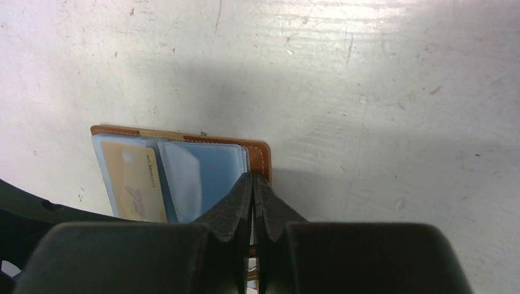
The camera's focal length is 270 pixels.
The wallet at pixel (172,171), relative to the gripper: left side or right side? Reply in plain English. Horizontally, the wallet at pixel (172,171) is offset from the gripper to the left.
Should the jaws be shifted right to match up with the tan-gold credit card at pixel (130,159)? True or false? false
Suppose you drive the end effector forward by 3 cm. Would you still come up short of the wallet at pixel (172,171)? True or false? false
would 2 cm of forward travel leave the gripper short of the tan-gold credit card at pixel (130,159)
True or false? true
